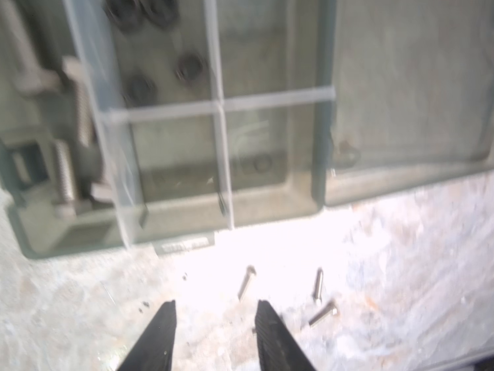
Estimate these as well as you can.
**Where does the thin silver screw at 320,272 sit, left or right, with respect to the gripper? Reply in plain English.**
right

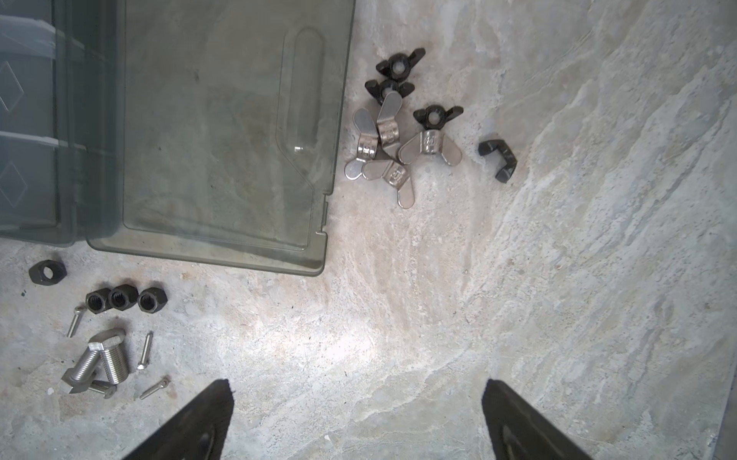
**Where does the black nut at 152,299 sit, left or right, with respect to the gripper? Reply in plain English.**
left

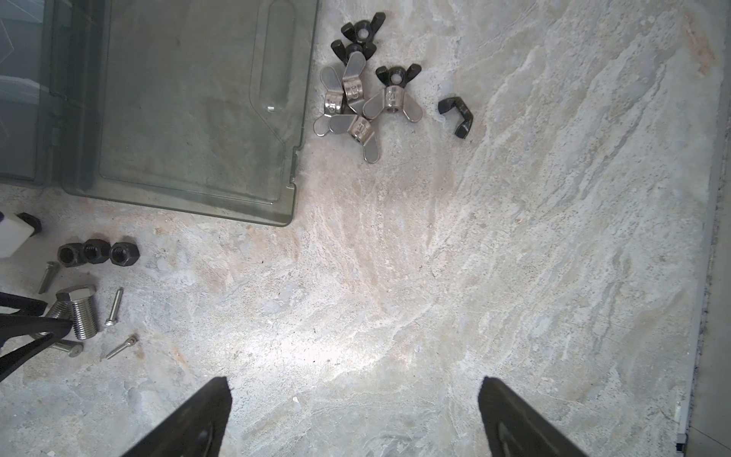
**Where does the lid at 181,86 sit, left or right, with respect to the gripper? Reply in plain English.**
left

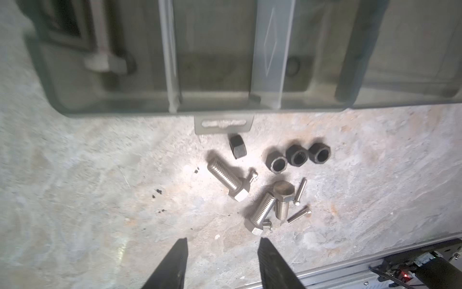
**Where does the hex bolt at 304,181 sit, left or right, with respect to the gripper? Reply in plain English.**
right

